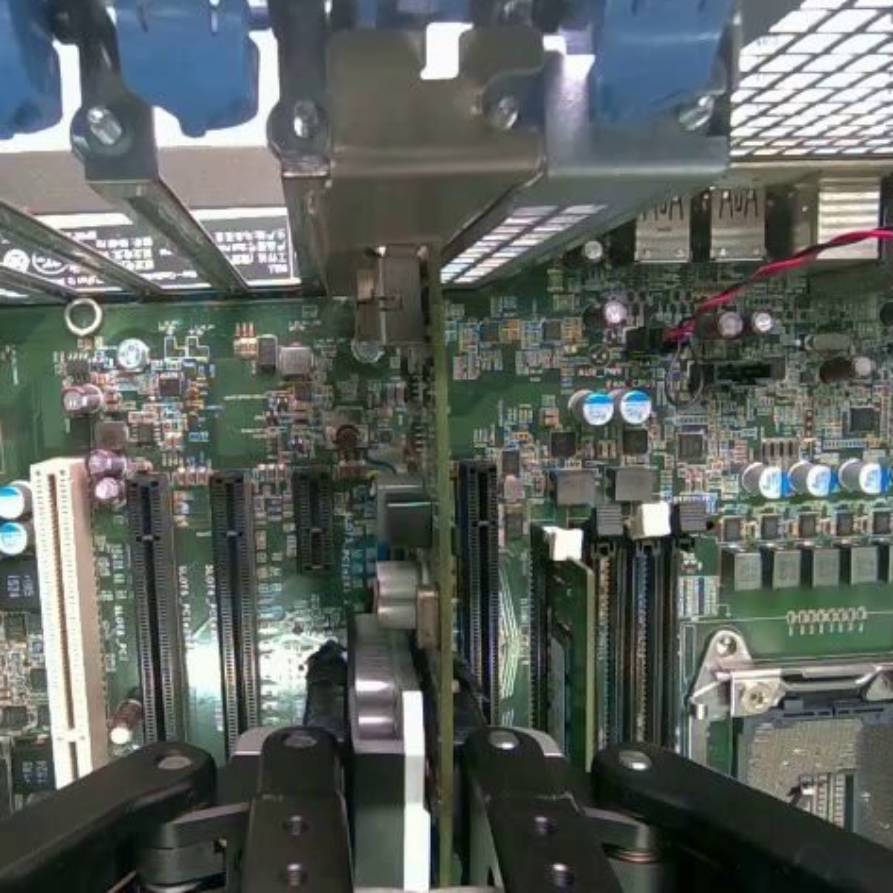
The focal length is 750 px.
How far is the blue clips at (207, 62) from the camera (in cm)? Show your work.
Physical size: about 1.2 cm
Edges: (119, 62), (257, 62)
Apparent size = 257 - 119 = 138 px
Depth = focal length * physical size / apparent size = 750 * 1.2 / 138 = 6.5 cm
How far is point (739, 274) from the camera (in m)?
0.188
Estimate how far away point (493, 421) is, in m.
0.189
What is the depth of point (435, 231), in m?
0.101
